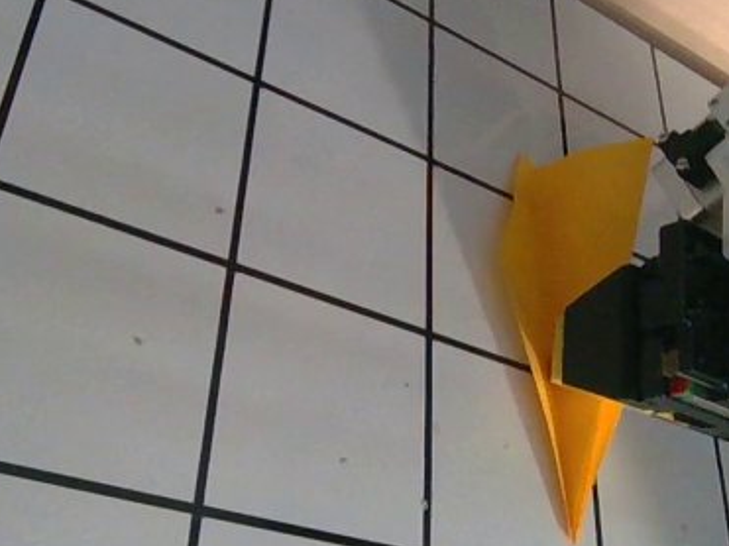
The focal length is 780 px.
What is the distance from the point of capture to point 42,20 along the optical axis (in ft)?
1.02

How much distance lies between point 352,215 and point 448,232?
2.26 inches

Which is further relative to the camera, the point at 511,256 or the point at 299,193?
the point at 511,256

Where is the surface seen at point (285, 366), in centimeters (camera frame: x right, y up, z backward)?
(-3.2, -3.7, -30.8)

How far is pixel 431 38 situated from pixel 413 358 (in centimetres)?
20.2

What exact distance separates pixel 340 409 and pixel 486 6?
0.30m

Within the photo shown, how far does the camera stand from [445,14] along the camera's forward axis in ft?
1.55

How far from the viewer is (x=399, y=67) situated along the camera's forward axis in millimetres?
429

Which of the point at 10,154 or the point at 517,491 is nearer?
the point at 10,154

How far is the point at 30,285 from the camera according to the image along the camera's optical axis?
0.26 m

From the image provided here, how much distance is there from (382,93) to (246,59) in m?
0.08

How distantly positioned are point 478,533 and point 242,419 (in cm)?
11.6

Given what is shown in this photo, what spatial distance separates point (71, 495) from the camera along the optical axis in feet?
0.79

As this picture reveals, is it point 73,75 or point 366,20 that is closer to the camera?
point 73,75

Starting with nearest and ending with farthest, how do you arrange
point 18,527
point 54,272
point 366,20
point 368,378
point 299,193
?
point 18,527 < point 54,272 < point 368,378 < point 299,193 < point 366,20

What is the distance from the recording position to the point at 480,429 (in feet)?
1.16

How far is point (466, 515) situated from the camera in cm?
32.8

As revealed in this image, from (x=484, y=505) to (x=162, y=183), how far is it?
0.632 ft

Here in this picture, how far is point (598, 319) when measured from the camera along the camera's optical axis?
34.2 cm

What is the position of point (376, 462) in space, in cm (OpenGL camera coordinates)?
(0.5, -7.7, -31.3)

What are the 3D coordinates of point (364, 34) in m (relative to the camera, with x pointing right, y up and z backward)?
(-0.001, 0.125, -0.424)

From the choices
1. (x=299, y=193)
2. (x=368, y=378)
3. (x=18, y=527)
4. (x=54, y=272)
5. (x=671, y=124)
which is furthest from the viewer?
(x=671, y=124)

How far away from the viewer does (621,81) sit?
558mm
